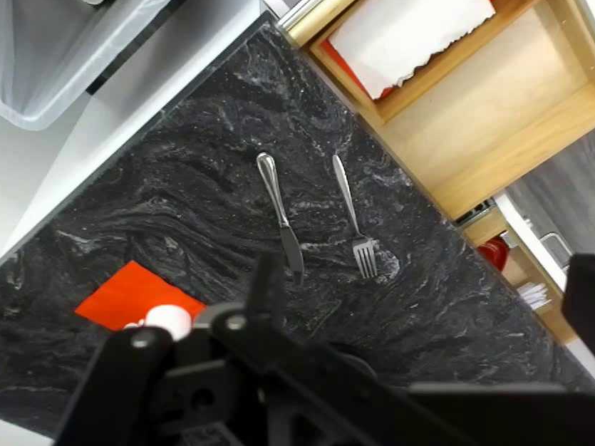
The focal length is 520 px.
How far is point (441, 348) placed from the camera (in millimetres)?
860

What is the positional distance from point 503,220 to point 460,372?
0.289 meters

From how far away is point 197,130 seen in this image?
0.591 meters

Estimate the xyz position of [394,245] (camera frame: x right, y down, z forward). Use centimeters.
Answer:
(13.4, 3.1, 71.5)

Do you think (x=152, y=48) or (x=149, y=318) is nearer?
(x=149, y=318)

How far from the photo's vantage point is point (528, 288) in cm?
110.3

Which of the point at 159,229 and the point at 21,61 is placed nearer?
the point at 159,229

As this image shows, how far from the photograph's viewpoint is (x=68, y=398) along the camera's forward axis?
860 mm

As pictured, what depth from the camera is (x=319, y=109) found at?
58.5 cm

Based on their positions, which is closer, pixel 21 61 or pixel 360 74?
pixel 360 74

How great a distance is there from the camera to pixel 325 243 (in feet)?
2.304

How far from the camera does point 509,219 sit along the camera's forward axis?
786 millimetres

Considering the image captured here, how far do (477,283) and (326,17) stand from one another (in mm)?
438

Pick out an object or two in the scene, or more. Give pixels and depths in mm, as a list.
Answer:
- bin (48,55): 851 mm
- fork (364,250): 716 mm

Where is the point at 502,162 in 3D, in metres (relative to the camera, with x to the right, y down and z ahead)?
(0.321, -0.094, 0.798)

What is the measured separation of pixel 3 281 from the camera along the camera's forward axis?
2.331 feet

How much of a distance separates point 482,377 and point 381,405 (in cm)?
92.5

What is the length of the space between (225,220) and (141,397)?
0.580 meters
